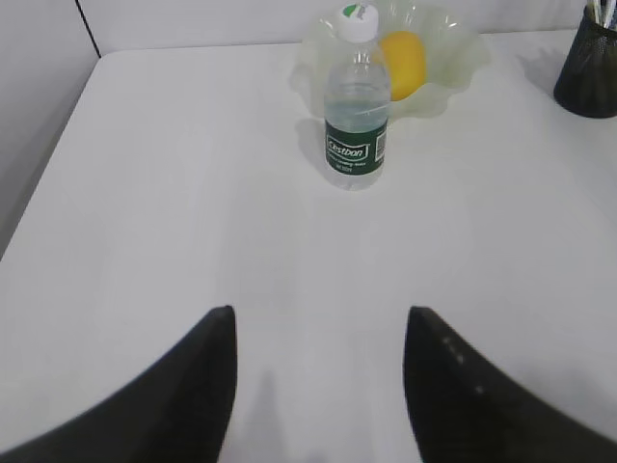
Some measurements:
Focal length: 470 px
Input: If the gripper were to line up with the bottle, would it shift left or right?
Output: Right, I think.
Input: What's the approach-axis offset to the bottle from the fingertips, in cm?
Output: About 30.6 cm along the axis.
